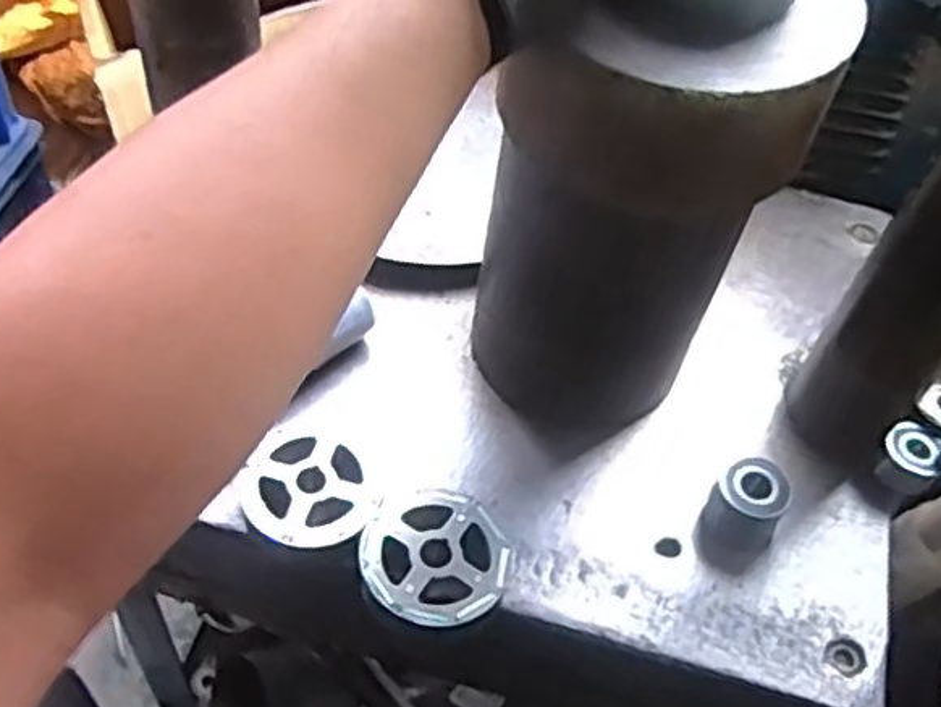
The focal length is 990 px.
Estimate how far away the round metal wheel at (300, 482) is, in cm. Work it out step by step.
Edge pixels: (239, 495), (374, 495)
Actual span ≈ 7.4 cm
Span in pixels = 374 - 239 = 135 px
Distance from the camera = focal length · actual span / span in pixels = 990 · 7.4 / 135 = 54.3 cm
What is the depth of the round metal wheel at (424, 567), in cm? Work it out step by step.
Edge pixels: (357, 557), (509, 557)
Actual span ≈ 8.0 cm
Span in pixels = 509 - 357 = 152 px
Distance from the camera = focal length · actual span / span in pixels = 990 · 8.0 / 152 = 52.1 cm
